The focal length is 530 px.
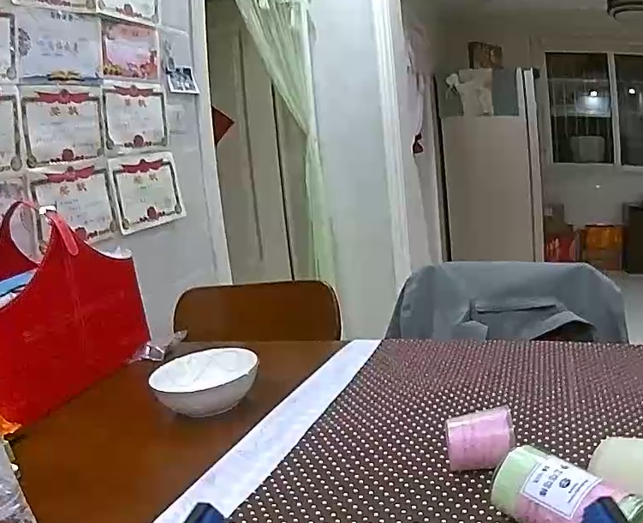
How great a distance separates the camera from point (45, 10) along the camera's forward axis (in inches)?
41.43

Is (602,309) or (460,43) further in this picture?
(460,43)

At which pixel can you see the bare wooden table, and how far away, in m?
[98,472], 0.591 m

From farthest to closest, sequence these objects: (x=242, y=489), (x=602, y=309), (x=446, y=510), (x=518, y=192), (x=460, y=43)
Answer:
(x=460, y=43)
(x=518, y=192)
(x=602, y=309)
(x=242, y=489)
(x=446, y=510)

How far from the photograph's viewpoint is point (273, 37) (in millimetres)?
2102

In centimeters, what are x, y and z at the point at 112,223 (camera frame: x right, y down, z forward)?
(-54.1, -11.7, 129.7)

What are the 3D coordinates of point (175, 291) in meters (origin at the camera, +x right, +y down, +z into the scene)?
(-0.435, 0.078, 1.538)

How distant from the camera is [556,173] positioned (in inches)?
183.25

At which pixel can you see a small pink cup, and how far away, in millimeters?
(480, 438), 474 millimeters

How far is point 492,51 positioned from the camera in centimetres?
381.7

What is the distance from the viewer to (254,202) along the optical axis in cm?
256.8

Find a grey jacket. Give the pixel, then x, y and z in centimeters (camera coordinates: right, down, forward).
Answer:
(509, 305), at (39.4, 8.6, 106.3)

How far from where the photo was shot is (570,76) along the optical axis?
444.7 centimetres

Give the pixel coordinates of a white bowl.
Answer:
(205,380)

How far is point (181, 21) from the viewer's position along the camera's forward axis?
156.0 centimetres

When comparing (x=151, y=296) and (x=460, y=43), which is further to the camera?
(x=460, y=43)

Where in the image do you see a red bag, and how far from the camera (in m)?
[50, 327], 0.846 m

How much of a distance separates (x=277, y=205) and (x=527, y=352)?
190.7 cm

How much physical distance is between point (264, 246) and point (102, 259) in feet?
5.35

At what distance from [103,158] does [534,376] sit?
1129 millimetres

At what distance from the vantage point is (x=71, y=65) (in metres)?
1.15

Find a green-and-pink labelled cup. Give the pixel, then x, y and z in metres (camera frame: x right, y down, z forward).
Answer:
[556, 495], at (0.178, 0.175, 0.344)

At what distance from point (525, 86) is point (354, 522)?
3.76 metres
